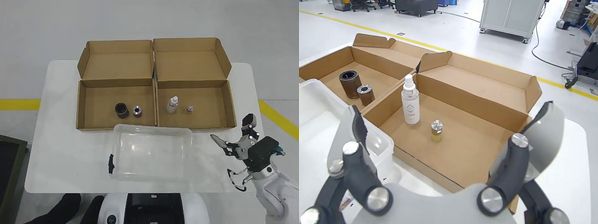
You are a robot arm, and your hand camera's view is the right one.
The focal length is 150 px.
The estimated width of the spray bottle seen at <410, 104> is 39 mm.
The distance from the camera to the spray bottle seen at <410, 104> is 346 mm.
